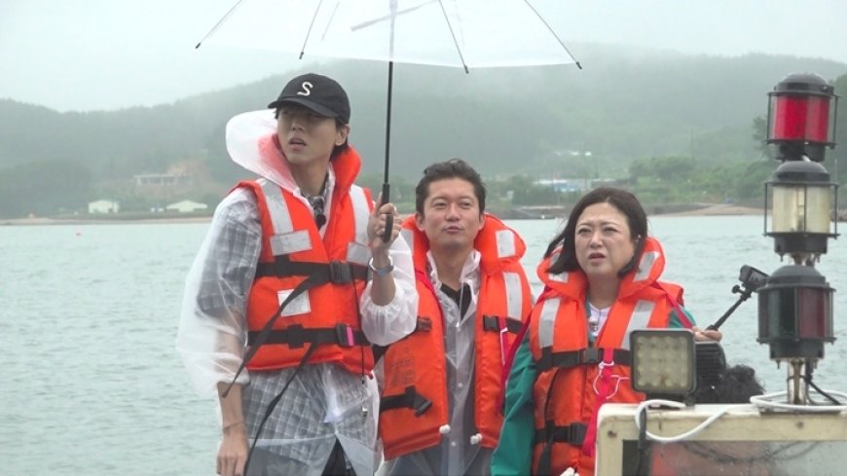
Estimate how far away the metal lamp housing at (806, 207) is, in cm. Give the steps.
Opposite edges: (802, 159), (802, 255)
Physical size: about 21.3 cm
Size in pixels = 255 - 159 = 96 px
Focal length: about 1490 px
Distance = focal length * physical size / size in pixels = 1490 * 21.3 / 96 = 330.6 cm
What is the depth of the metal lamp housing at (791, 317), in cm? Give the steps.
Opposite edges: (796, 264), (796, 358)
Physical size: about 20.5 cm
Size in pixels = 358 - 264 = 94 px
Distance = focal length * physical size / size in pixels = 1490 * 20.5 / 94 = 324.9 cm
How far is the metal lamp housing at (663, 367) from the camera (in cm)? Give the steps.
Opposite edges: (664, 328), (664, 396)
Physical size: about 14.1 cm
Size in pixels = 396 - 328 = 68 px
Distance = focal length * physical size / size in pixels = 1490 * 14.1 / 68 = 309.0 cm
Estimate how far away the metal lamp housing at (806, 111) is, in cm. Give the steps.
Opposite edges: (799, 73), (799, 159)
Physical size: about 19.4 cm
Size in pixels = 159 - 73 = 86 px
Distance = focal length * physical size / size in pixels = 1490 * 19.4 / 86 = 336.1 cm
